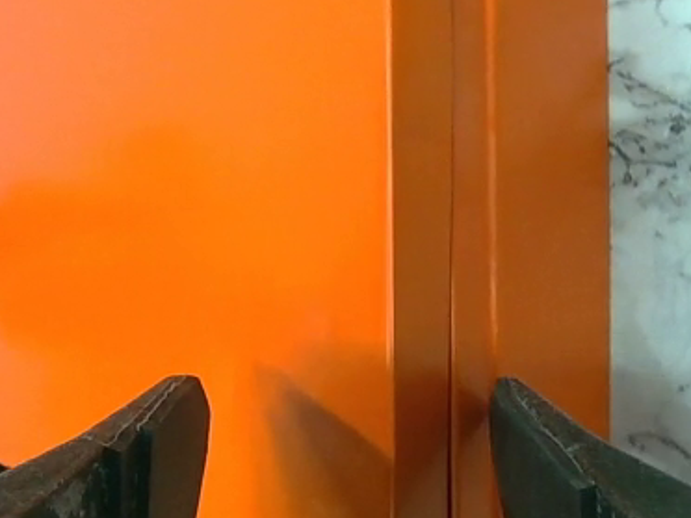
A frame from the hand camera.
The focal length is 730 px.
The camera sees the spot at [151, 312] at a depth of 0.20 meters.
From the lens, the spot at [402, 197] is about 0.14 meters away.
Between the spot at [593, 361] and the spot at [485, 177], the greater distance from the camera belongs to the spot at [593, 361].
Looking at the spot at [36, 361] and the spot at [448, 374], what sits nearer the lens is the spot at [448, 374].
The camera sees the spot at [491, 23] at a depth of 0.15 meters.
